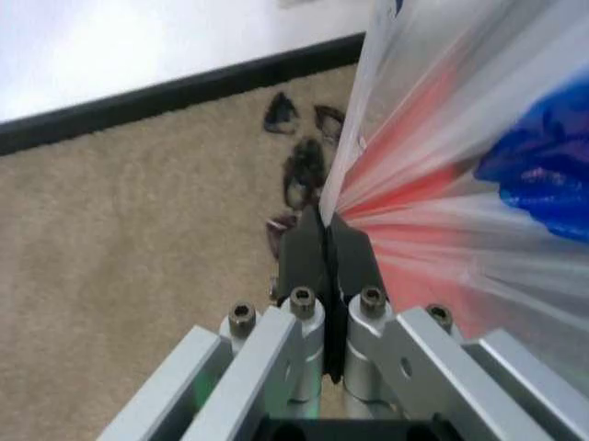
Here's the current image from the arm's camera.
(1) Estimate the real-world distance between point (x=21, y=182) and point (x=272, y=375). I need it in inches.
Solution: 22.2
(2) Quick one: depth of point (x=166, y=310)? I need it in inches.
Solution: 16.8
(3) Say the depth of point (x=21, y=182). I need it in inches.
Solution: 17.7
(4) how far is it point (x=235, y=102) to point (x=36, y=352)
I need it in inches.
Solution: 15.5
